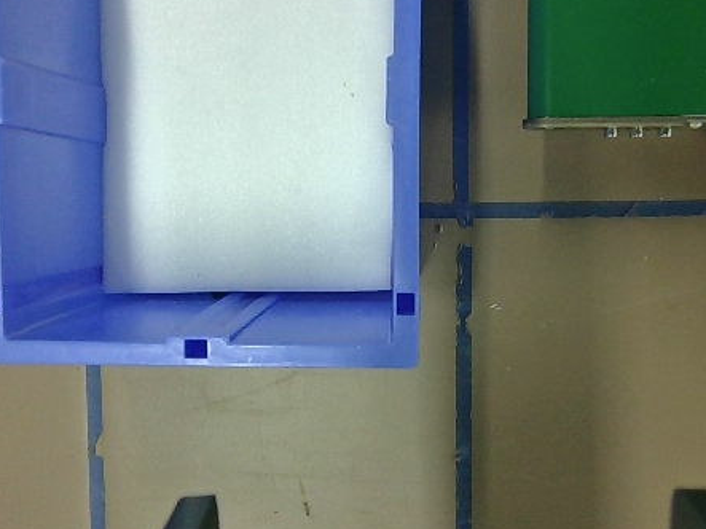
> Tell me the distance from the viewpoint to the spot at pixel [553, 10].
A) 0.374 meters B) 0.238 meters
A)
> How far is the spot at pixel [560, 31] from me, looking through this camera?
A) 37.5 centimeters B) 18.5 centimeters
A)
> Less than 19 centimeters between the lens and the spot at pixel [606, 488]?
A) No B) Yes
A)
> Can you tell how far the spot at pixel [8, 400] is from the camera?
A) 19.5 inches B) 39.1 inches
A)
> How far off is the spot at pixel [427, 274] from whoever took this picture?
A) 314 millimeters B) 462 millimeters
B)
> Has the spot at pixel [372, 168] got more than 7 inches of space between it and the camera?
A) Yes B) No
A)
